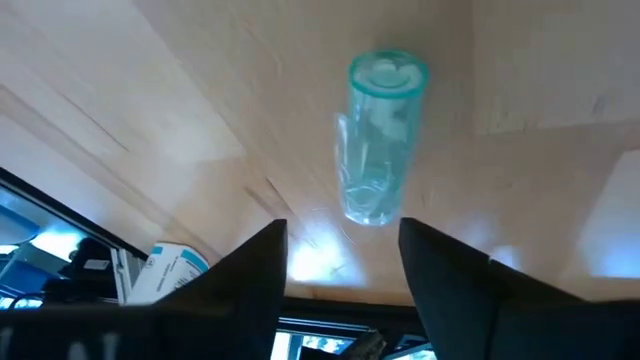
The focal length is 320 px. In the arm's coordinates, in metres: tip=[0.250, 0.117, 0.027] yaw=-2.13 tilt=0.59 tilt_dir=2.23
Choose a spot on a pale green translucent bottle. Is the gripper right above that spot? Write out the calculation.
Pale green translucent bottle: at (376, 130)
Spot straight below the gripper: (364, 169)
Error right in the picture ≈ 0.001 m
Error up in the picture ≈ 0.022 m
Picture right, in the arm's axes = (cos(yaw), sin(yaw)) = (cos(-2.13), sin(-2.13)) = (-0.531, -0.848)
Picture up, in the arm's axes = (-sin(yaw), cos(yaw)) = (0.848, -0.531)
Move = error right × picture right + error up × picture up = 0.001 × (-0.531, -0.848) + 0.022 × (0.848, -0.531) = (0.018, -0.013) m
Goal = tip + move = (0.250, 0.117) + (0.018, -0.013) = (0.268, 0.104) m
Length of the move = √(0.018² + (-0.013)²) = 0.022 m
Lined up (within 0.02 m)? 0.022 ≥ 0.02, so no
